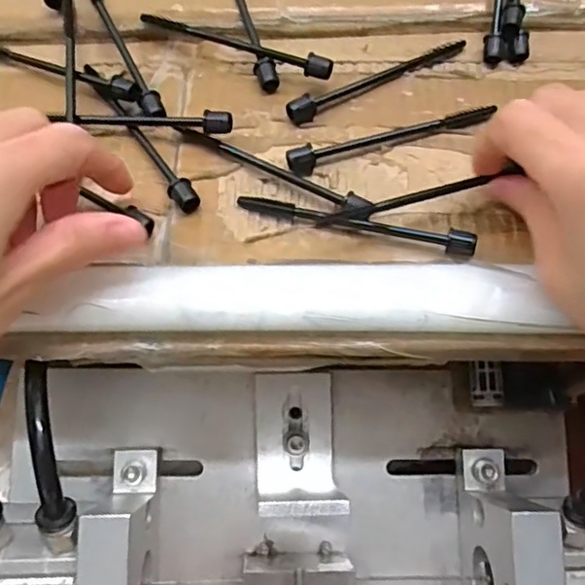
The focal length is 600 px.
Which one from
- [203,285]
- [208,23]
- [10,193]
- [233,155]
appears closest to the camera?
[10,193]

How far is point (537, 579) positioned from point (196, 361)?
156mm

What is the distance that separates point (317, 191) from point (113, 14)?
0.142 m

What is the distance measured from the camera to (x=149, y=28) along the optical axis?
0.306 meters

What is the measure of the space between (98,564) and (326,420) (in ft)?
0.402

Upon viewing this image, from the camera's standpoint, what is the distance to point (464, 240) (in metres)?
0.239

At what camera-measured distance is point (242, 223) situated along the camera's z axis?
0.258 meters

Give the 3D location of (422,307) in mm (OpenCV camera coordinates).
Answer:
(49, 6, 226)

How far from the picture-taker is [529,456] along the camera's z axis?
308mm

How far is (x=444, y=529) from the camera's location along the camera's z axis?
11.70 inches

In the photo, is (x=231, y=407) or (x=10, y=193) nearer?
(x=10, y=193)

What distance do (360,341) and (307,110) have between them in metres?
0.114

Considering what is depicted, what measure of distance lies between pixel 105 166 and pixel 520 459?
0.796 feet

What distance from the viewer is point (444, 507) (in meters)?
0.299

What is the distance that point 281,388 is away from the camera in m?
0.301

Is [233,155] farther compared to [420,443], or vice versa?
[420,443]

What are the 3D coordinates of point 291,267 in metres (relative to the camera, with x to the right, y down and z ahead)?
(-0.001, -0.010, 0.233)

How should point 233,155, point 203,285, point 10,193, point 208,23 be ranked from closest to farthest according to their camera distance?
point 10,193
point 203,285
point 233,155
point 208,23

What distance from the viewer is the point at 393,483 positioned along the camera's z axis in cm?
30.1

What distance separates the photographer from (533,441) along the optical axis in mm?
309

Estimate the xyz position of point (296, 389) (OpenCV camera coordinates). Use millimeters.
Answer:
(2, 48, 301)

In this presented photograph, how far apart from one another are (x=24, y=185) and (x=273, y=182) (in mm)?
112

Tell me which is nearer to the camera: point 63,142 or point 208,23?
point 63,142
